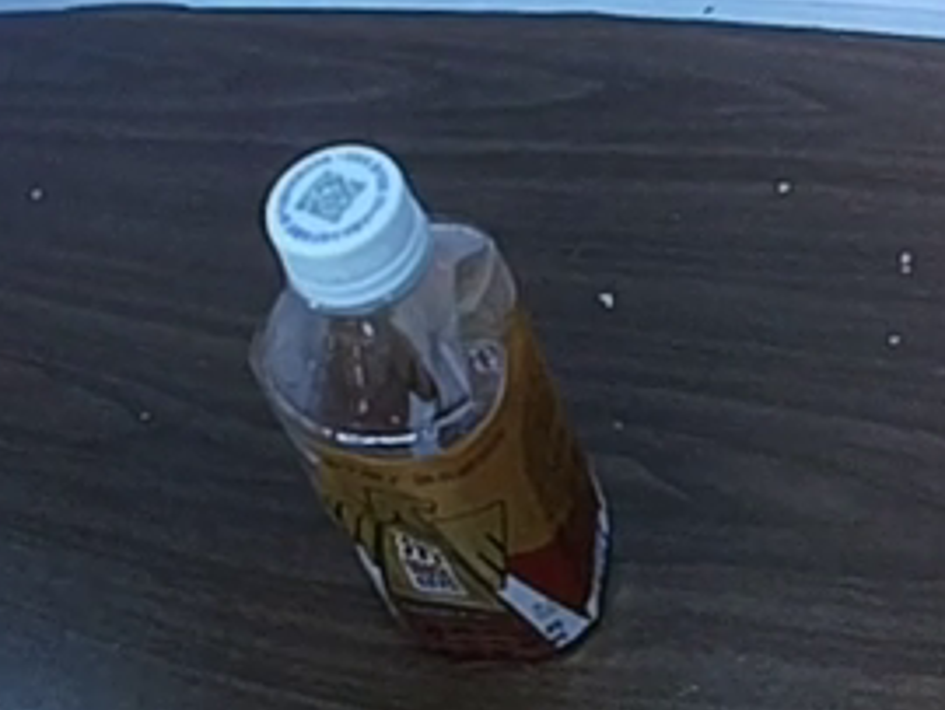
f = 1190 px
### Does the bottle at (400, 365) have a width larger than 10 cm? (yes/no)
No

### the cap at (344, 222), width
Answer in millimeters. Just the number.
29

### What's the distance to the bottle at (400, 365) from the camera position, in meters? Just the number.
0.252

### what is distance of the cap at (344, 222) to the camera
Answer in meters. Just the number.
0.233

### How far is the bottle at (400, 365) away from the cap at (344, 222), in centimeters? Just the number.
3.6

